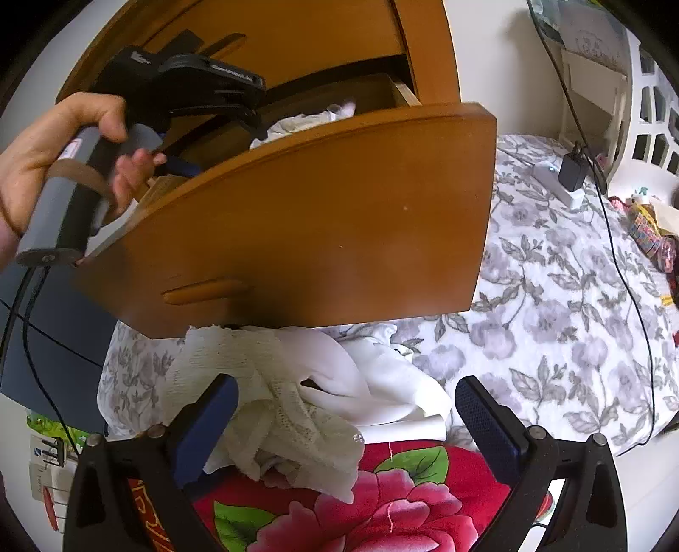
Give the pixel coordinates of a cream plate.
cream plate not visible

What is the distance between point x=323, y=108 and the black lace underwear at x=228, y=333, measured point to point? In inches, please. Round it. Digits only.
not in this picture

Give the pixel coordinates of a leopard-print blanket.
not visible

At which pixel can you see the bed, and how far away, in inches?
x=551, y=323, 10 inches

